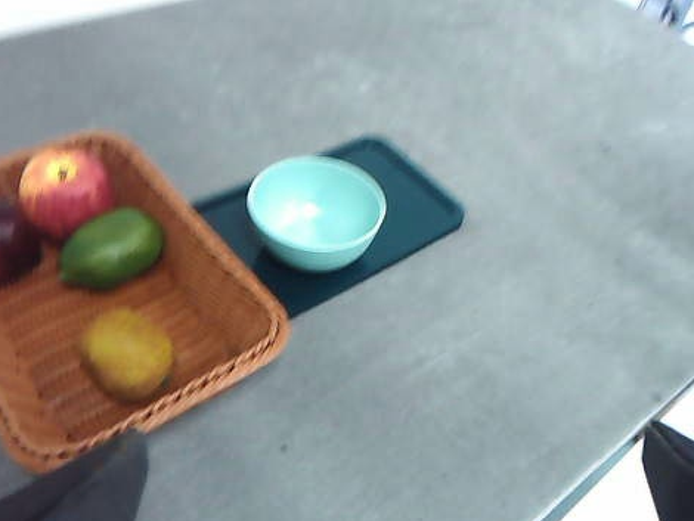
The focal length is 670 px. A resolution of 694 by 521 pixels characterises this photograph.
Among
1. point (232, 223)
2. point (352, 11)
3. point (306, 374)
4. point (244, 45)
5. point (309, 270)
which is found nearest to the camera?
point (306, 374)

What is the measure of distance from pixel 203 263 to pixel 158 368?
10.2cm

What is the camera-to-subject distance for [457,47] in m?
0.942

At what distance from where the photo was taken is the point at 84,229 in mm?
548

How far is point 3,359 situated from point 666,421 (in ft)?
1.693

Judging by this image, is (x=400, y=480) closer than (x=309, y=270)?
Yes

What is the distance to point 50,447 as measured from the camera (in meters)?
0.420

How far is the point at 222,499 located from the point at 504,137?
1.769 feet

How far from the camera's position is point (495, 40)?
38.09 inches

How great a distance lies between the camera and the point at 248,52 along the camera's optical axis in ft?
2.863

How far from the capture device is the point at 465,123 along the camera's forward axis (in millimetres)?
821

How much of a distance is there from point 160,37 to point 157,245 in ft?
1.355

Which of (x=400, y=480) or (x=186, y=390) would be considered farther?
(x=400, y=480)

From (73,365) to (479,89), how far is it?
601mm

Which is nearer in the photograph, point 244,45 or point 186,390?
point 186,390

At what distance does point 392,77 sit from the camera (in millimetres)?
872

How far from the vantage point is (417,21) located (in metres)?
0.979

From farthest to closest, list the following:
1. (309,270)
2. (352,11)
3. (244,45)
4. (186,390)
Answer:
(352,11) > (244,45) > (309,270) > (186,390)

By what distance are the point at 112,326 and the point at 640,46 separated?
885mm

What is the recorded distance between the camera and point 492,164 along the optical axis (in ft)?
2.526

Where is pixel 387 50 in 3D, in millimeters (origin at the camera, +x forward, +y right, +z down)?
(914, 55, -283)

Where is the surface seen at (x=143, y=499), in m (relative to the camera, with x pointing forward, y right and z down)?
(0.464, -0.137, 0.163)

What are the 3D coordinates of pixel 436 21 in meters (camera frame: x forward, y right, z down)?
(0.985, 0.131, -0.349)
